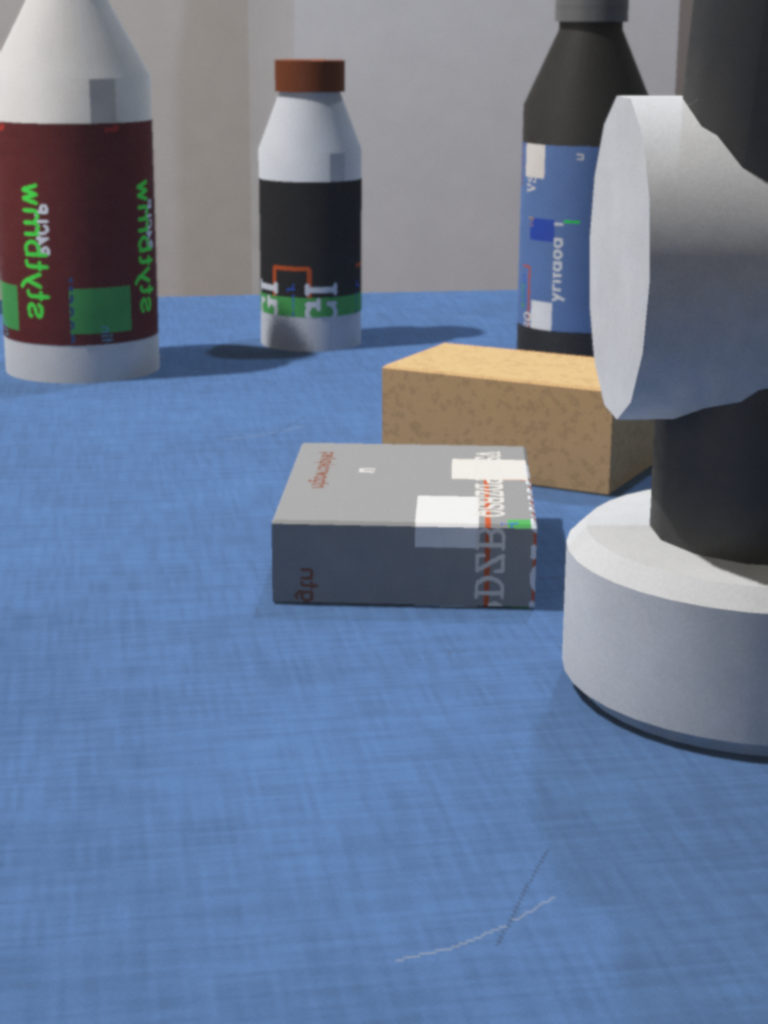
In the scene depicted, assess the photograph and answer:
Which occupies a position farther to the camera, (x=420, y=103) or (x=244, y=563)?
(x=420, y=103)

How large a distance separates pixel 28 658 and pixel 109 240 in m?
0.312

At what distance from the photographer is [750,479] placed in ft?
1.107

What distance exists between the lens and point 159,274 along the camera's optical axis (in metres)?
3.286

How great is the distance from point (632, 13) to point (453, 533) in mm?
1870

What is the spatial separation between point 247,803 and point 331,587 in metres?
0.112

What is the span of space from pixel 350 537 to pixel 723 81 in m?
0.151

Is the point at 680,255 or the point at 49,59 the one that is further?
the point at 49,59

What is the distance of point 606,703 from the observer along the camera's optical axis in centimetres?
35.1

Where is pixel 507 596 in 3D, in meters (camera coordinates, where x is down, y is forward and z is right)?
(0.021, 0.420, 0.030)

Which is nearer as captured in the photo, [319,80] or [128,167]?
[128,167]

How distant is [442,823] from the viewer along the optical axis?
1.012 ft

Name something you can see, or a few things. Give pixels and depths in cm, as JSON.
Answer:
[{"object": "box", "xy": [406, 527], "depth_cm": 41.6}]

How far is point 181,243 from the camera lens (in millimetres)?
3284

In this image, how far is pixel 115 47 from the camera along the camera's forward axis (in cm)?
65.5

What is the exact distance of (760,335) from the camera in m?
0.321

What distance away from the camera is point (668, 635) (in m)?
0.335

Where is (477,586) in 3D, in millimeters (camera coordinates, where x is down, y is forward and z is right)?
(18, 419, 23)
